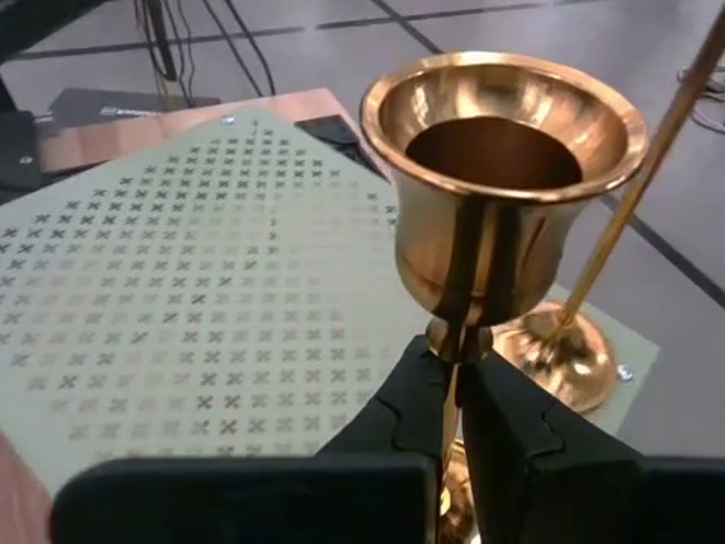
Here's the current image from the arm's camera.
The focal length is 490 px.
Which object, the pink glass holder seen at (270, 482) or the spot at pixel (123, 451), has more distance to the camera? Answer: I'd need a view that shows the pink glass holder, and this one doesn't.
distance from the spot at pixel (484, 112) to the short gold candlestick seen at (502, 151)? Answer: The distance is about 0.3 inches.
